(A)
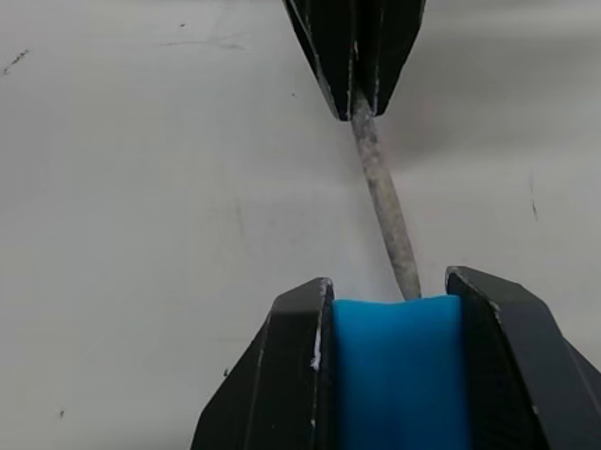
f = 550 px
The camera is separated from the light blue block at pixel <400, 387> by 80 millimetres.
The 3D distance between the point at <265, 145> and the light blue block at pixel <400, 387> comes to 70 millimetres.
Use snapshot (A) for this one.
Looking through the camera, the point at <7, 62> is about 143 millimetres away.
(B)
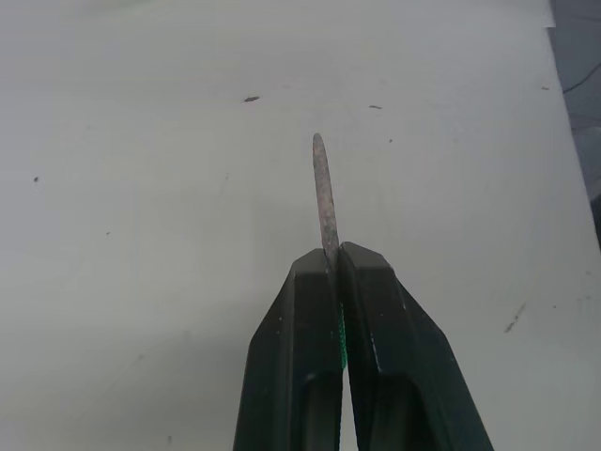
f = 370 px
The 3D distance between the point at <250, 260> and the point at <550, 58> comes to 203 millimetres.
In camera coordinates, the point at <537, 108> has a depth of 189 millimetres.
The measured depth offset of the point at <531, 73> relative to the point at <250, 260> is 57 millimetres.
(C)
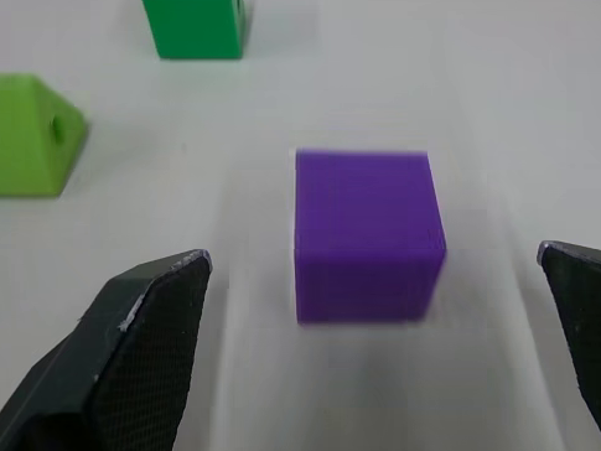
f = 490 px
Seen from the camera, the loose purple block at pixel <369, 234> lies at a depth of 90 millimetres.
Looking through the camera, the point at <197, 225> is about 125 millimetres away.
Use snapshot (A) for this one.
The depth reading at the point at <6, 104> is 137 millimetres.
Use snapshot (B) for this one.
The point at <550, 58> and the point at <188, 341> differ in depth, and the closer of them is the point at <188, 341>.
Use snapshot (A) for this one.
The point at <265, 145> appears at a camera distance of 130 millimetres.
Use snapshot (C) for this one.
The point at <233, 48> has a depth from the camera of 170 millimetres.
